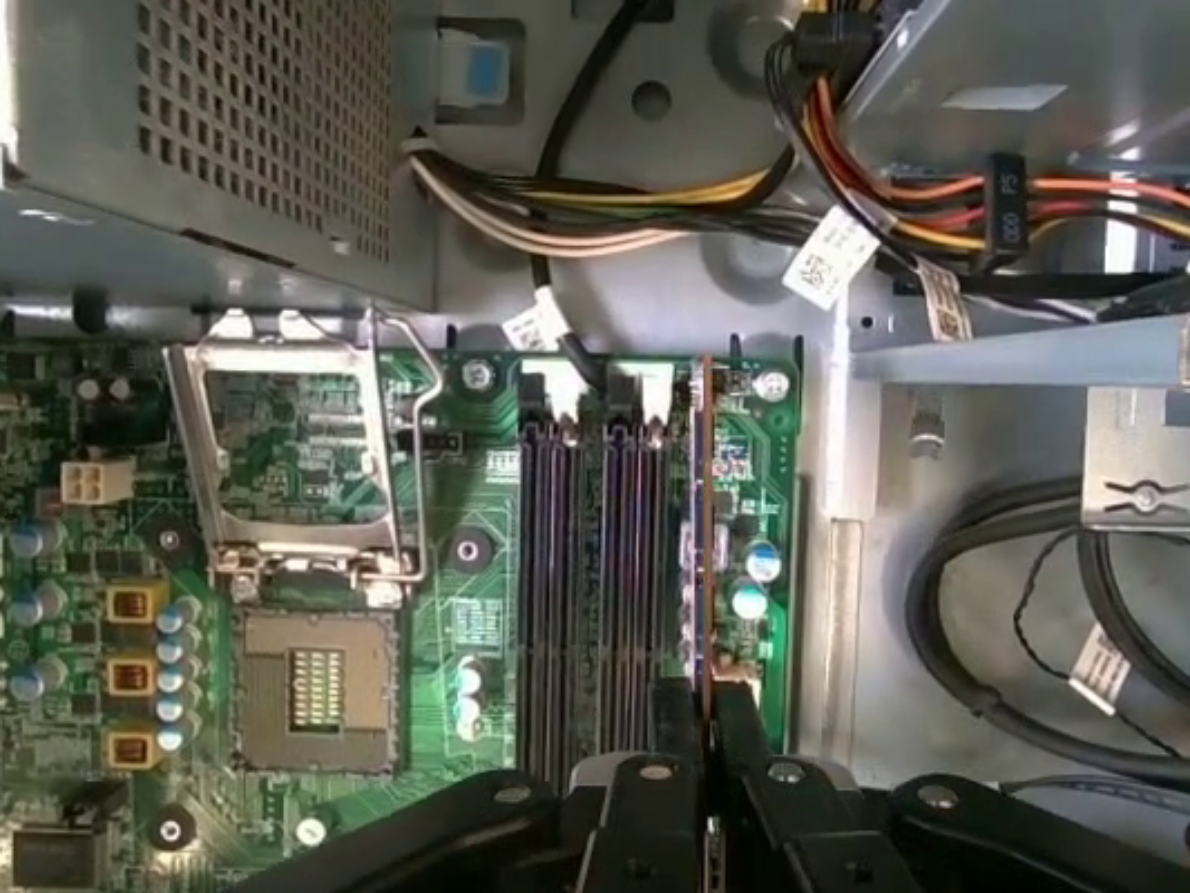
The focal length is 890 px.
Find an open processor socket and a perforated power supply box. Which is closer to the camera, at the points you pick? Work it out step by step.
Open processor socket: pixel (311, 682), depth: about 22.2 cm
Perforated power supply box: pixel (206, 65), depth: about 10.6 cm
Comparison: 10.6 < 22.2
Closer to the camera: perforated power supply box
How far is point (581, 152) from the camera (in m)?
0.22
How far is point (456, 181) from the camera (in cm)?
20.2
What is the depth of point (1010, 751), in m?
0.23
